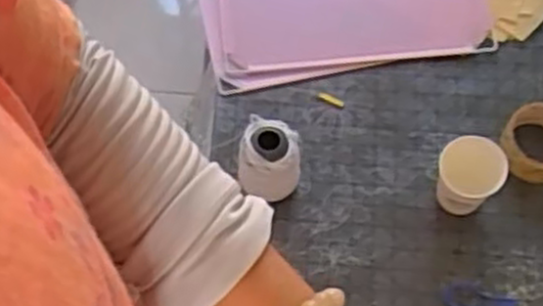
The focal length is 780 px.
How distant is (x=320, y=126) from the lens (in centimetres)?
99.5

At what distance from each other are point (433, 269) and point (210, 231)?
0.624m

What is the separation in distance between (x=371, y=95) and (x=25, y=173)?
0.820 m

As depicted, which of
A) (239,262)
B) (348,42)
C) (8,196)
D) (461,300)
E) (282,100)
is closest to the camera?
(8,196)

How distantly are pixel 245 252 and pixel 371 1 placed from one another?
886mm

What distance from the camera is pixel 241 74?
1021mm

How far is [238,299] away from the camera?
0.341 metres

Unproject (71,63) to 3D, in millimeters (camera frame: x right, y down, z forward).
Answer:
(-84, -38, 331)

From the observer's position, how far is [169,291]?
0.343 m

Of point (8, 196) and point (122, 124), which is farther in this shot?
point (122, 124)

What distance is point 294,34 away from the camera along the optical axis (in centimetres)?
119.0

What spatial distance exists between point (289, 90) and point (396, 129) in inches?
5.75

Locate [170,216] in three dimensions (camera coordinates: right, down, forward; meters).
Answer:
(-0.044, 0.028, 0.338)

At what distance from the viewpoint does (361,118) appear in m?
0.997

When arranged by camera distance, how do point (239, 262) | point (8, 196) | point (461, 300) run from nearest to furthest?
point (8, 196), point (239, 262), point (461, 300)

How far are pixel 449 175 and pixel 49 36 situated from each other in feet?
2.171

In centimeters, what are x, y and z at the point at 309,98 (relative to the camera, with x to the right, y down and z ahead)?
(4.9, -7.0, 101.1)

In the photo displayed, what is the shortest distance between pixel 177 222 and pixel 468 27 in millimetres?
853

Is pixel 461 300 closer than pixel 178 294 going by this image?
No

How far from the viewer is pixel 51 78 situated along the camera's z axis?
310 mm

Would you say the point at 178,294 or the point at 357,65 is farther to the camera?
the point at 357,65

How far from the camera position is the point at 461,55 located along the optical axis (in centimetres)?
103.3

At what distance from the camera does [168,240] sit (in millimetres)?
338
